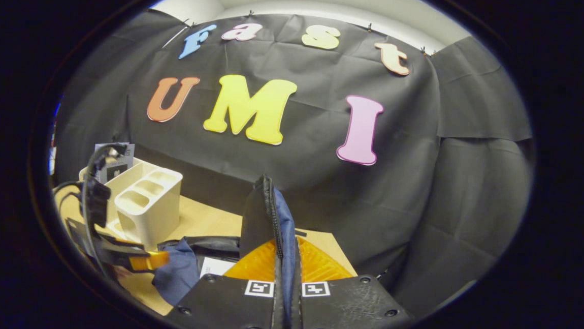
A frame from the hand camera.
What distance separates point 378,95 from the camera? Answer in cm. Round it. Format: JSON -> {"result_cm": 64}
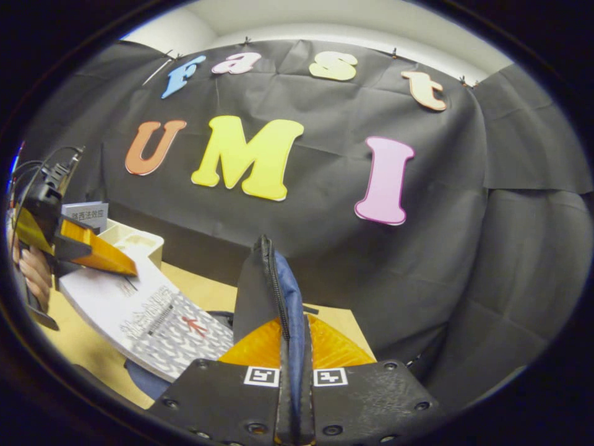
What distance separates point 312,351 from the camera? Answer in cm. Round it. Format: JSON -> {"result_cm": 8}
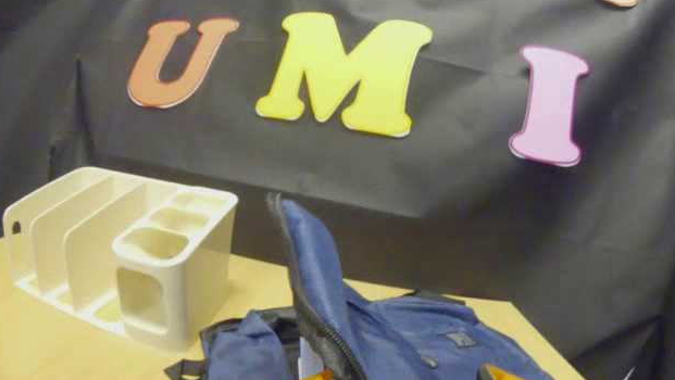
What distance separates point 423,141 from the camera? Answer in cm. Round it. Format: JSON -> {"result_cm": 76}
